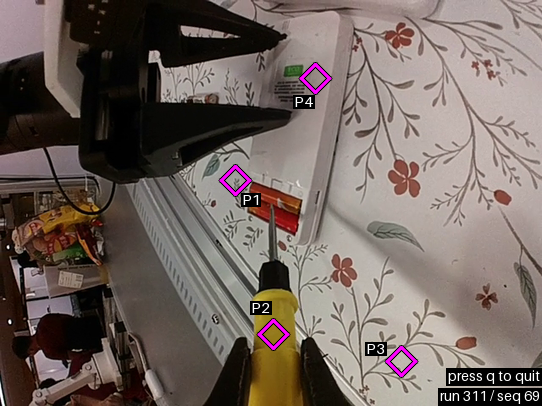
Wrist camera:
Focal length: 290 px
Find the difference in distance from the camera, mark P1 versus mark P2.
132 millimetres
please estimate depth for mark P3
130 millimetres
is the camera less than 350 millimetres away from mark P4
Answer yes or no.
yes
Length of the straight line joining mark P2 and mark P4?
124 millimetres
